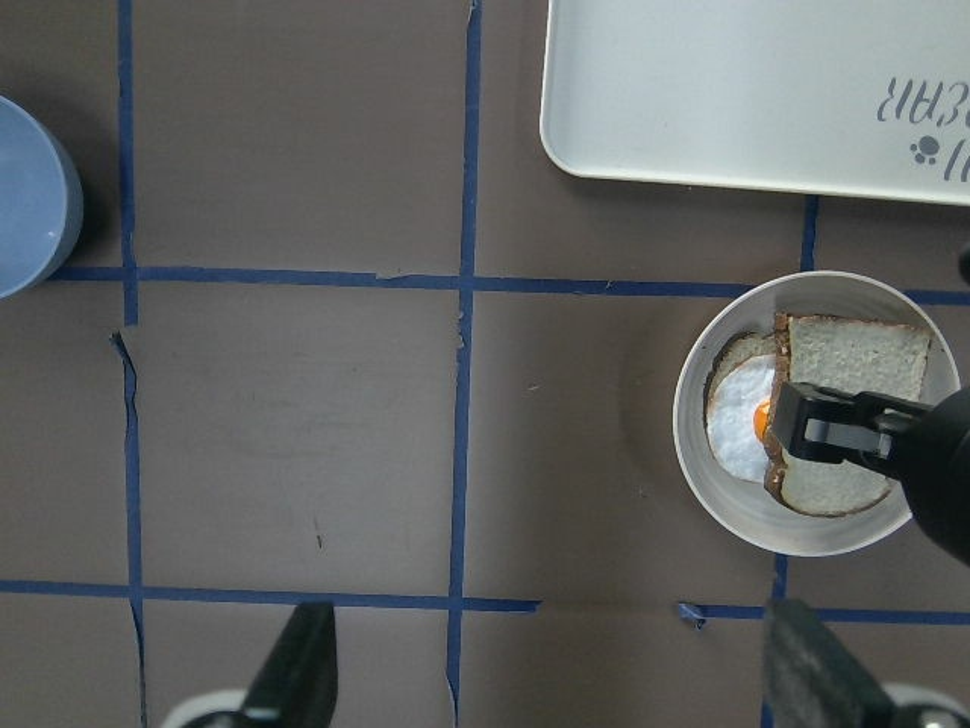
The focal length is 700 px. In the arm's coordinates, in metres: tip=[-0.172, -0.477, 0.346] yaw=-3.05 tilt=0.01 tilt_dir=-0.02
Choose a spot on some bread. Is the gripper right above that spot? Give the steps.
Bread: pixel (851, 355)
Going straight down, the gripper lands at: (511, 394)
Error right in the image ≈ 0.224 m
Error up in the image ≈ 0.031 m
Image right, in the arm's axes = (cos(yaw), sin(yaw)) = (cos(-3.05), sin(-3.05)) = (-0.996, -0.091)
Image up, in the arm's axes = (-sin(yaw), cos(yaw)) = (0.091, -0.996)
Move = error right · image right + error up · image up = 0.224 · (-0.996, -0.091) + 0.031 · (0.091, -0.996) = (-0.220, -0.051) m
New position = tip + move = (-0.172, -0.477) + (-0.220, -0.051) = (-0.392, -0.528) m
Distance to move = √((-0.220)² + (-0.051)²) = 0.226 m
Lined up (within 0.02 m)? 0.226 ≥ 0.02, so no
